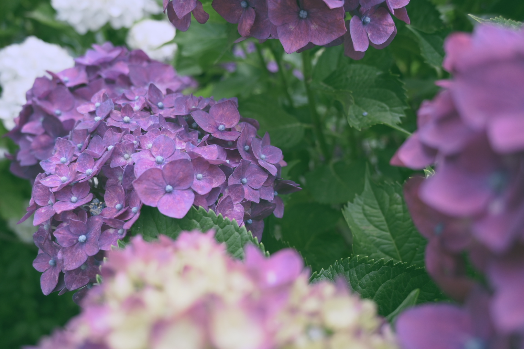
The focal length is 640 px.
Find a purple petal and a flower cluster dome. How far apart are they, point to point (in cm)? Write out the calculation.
Purple petal: at (176, 203), depth ~ 36.3 cm
Flower cluster dome: at (134, 158), depth ~ 37.4 cm
Gap in the image plane ~ 3.7 cm
Depth gap = 37.4 - 36.3 = 1.1 cm
Total distance = sqrt(gap in the image plane**2 + depth gap**2) = sqrt(3.7**2 + 1.1**2) = 3.9 cm
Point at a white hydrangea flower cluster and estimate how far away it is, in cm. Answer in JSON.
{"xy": [153, 38], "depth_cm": 68.3}
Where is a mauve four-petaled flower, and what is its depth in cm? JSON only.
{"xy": [168, 188], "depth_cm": 36.6}
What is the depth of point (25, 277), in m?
0.729
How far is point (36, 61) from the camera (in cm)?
57.8
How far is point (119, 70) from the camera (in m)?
0.495
